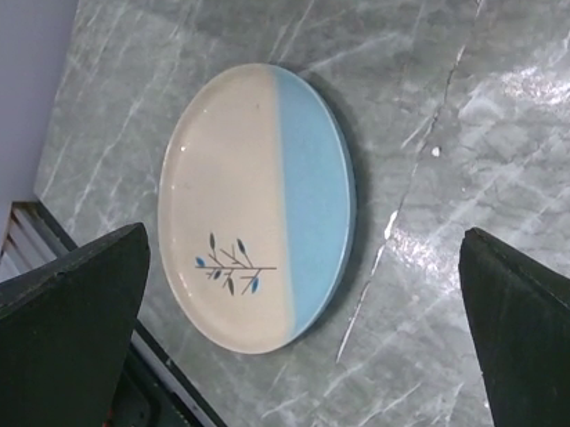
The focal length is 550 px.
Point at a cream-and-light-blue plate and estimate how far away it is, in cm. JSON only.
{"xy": [258, 183], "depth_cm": 39.4}
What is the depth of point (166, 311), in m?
0.474
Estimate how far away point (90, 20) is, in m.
0.613
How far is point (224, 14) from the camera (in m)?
0.448
